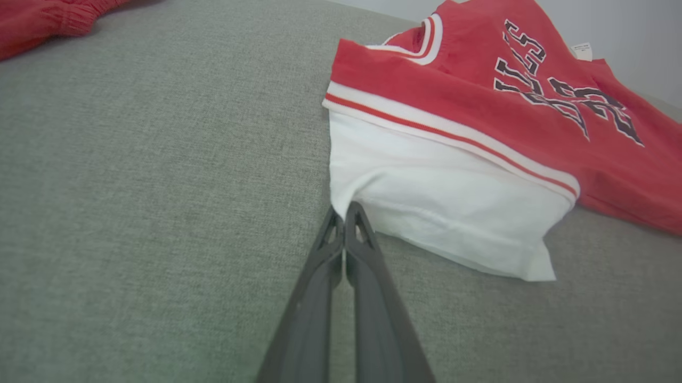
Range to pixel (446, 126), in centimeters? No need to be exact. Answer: The camera is 16 centimeters from pixel (446, 126).
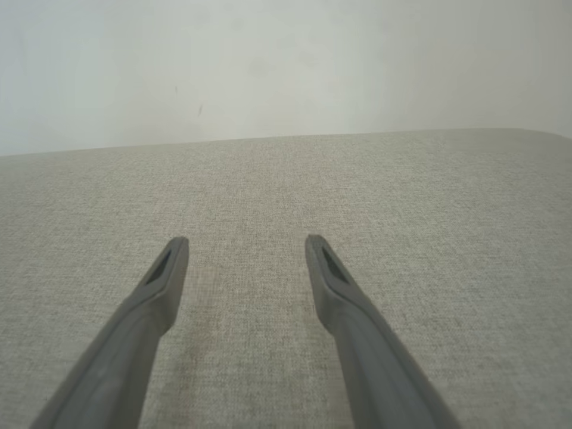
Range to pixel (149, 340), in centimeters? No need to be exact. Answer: The camera is 7 centimeters from pixel (149, 340).
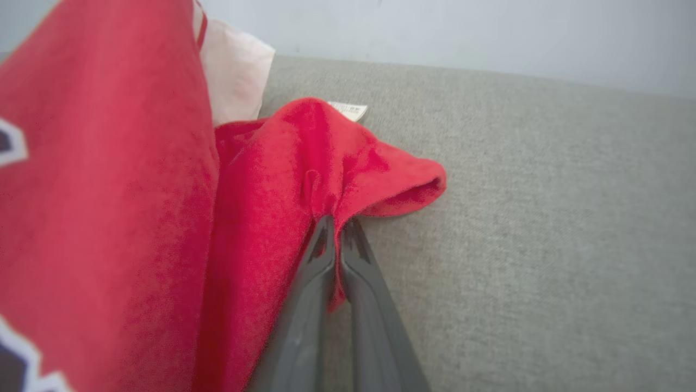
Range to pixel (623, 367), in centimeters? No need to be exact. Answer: The camera is 8 centimeters from pixel (623, 367).
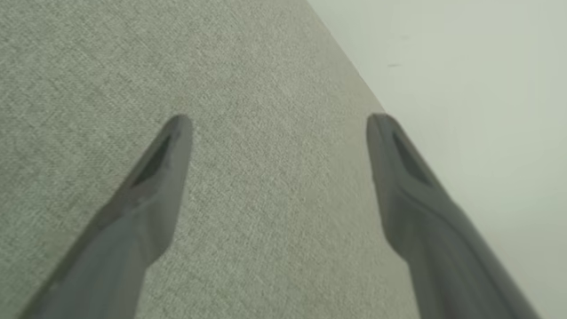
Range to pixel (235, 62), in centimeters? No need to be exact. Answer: The camera is 26 centimeters from pixel (235, 62).
